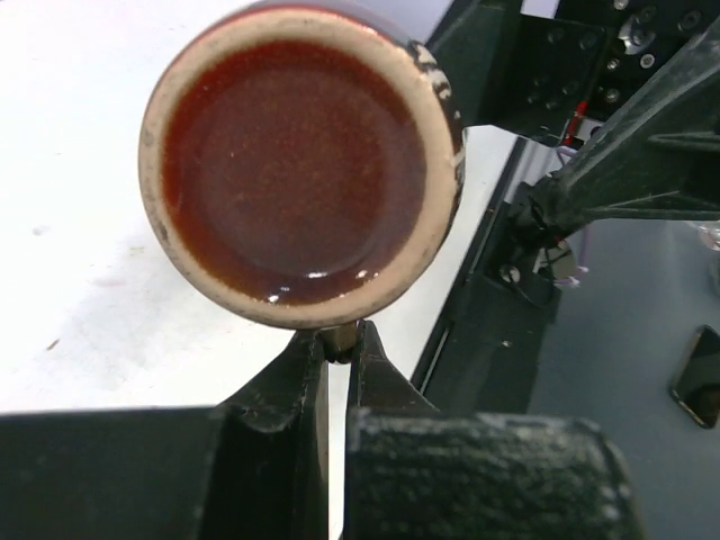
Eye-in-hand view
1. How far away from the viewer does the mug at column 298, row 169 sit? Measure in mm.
88 millimeters
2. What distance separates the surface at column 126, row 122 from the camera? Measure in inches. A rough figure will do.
22 inches
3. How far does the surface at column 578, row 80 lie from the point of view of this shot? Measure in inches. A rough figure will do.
7 inches
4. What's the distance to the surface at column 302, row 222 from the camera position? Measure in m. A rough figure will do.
0.09 meters
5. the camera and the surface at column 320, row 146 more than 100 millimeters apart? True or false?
False
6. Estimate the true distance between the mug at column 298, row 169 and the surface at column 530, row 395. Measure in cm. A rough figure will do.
57 centimeters
